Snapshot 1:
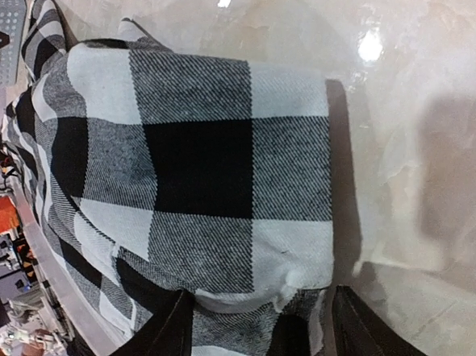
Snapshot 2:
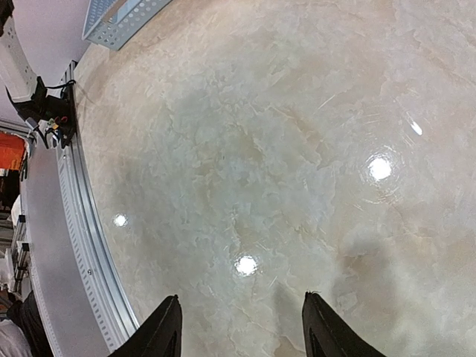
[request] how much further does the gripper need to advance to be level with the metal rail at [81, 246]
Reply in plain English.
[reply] The metal rail at [81, 246]: 24.7 centimeters.
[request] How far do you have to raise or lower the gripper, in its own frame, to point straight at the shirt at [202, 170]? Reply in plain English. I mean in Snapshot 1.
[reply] You need 4.5 centimeters up.
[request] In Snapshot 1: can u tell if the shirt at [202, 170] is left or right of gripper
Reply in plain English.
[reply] Left.
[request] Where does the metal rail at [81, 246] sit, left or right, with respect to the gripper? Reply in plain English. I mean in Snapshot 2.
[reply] Left for the metal rail at [81, 246].
